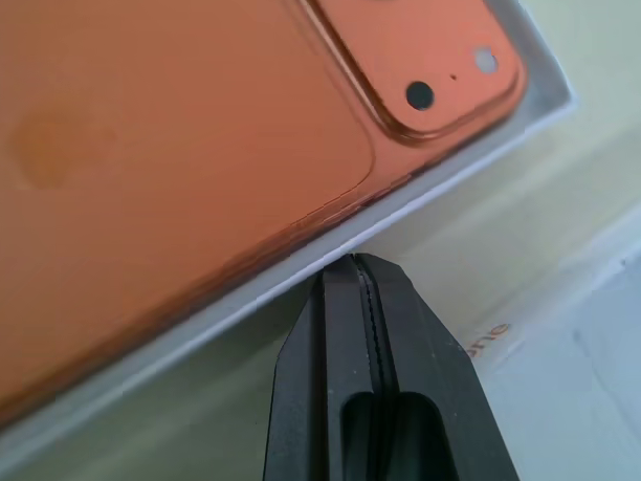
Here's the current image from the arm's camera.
nearer the camera, the spot at (393, 460) or the spot at (210, 377)	the spot at (393, 460)
estimated depth of the spot at (142, 145)	7.8 centimetres
extra camera distance the spot at (523, 138) compared to the spot at (427, 327)	3.0 centimetres
which farther the spot at (527, 235) or the spot at (149, 156)	the spot at (527, 235)
the spot at (427, 327) distance from the spot at (523, 138)	5.7 centimetres
